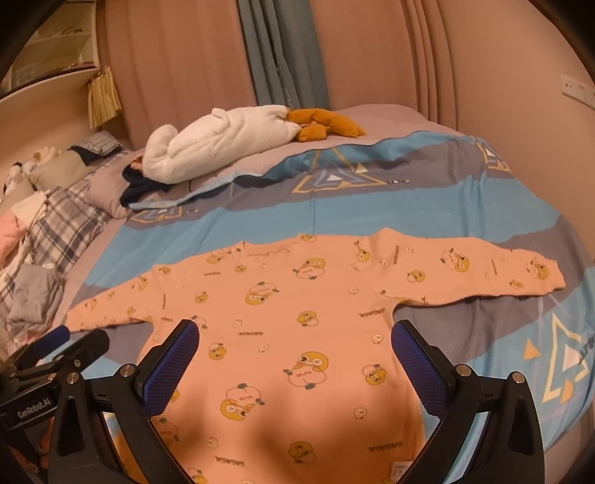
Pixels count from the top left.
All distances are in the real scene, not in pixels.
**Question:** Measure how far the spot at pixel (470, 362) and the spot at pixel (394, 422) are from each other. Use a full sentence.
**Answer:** The segment joining the spot at pixel (470, 362) and the spot at pixel (394, 422) has a length of 10.1 cm.

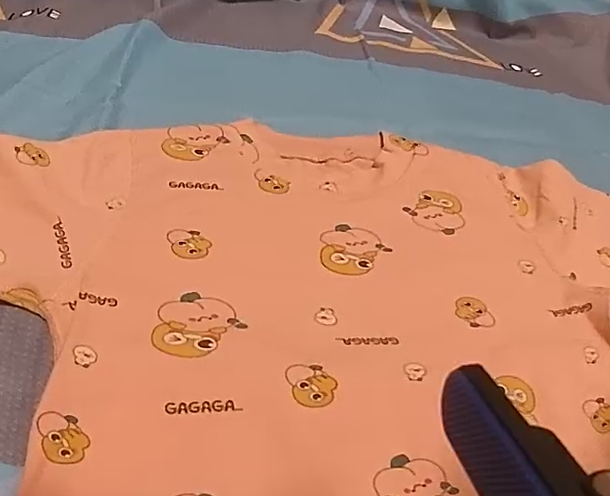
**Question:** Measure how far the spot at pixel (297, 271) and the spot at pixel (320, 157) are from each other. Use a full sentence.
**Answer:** The segment joining the spot at pixel (297, 271) and the spot at pixel (320, 157) has a length of 12.0 cm.

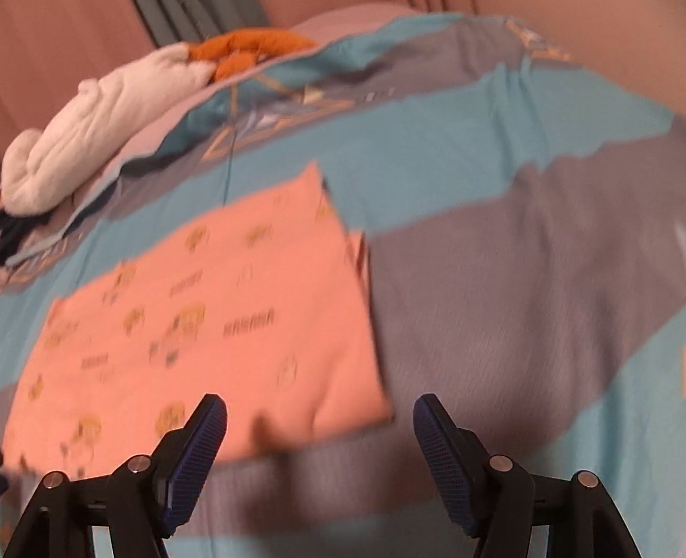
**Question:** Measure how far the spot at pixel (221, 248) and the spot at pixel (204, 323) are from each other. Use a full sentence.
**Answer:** The segment joining the spot at pixel (221, 248) and the spot at pixel (204, 323) has a length of 7.4 cm.

